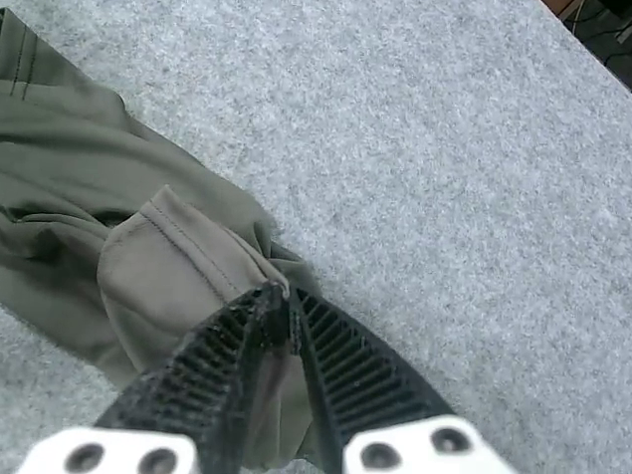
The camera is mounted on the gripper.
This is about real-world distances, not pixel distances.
| Euclidean distance the spot at pixel column 222, row 119 to the spot at pixel column 48, row 87 | 10cm. |
| farther object (the spot at pixel column 222, row 119 | the spot at pixel column 339, row 378) | The spot at pixel column 222, row 119. |
| the spot at pixel column 458, row 207 observed depth | 31cm. |
| the spot at pixel column 83, row 60 distance from viewpoint | 30cm. |
| dist the spot at pixel column 49, row 127 to the spot at pixel column 339, row 378 | 24cm. |
